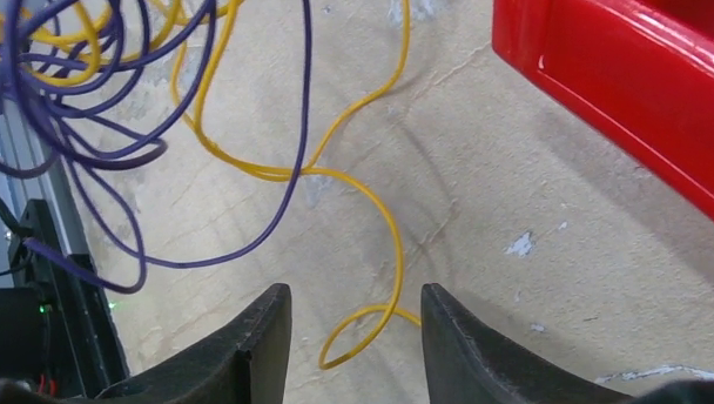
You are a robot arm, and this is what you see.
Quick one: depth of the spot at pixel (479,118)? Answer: About 15.4cm from the camera.
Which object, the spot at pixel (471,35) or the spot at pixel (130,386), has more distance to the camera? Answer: The spot at pixel (471,35).
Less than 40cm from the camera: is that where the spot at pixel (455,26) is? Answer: yep
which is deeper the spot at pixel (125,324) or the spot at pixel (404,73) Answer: The spot at pixel (125,324) is more distant.
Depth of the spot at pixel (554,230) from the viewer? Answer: Close to 13.5cm.
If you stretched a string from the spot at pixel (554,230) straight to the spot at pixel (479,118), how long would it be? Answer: My estimate is 4.1cm.
